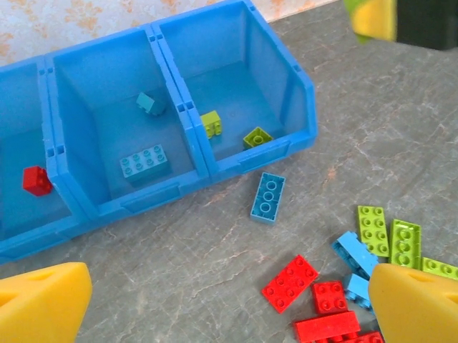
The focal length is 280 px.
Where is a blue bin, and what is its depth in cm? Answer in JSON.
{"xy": [231, 67], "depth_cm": 50.4}
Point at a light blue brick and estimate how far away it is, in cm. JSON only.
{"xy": [355, 285], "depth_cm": 30.6}
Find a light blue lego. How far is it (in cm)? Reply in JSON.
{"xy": [145, 163], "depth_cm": 40.0}
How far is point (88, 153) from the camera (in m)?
0.378
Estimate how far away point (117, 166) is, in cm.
42.4
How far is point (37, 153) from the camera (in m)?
0.442
